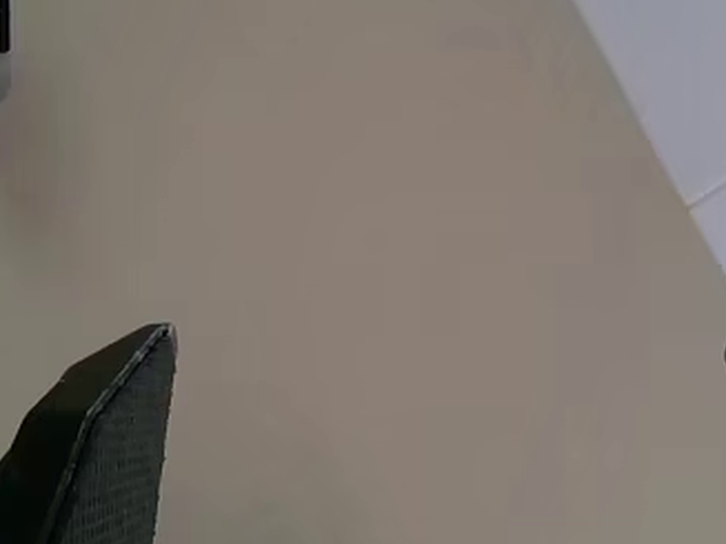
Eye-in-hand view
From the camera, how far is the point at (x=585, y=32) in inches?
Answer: Approximately 27.0 in.
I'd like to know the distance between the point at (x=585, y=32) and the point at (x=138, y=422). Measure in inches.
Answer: Approximately 26.1 in.
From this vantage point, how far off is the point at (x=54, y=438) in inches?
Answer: Approximately 3.0 in.
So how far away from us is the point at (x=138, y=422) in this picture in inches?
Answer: Approximately 3.6 in.
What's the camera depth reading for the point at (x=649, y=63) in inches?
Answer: Approximately 24.7 in.
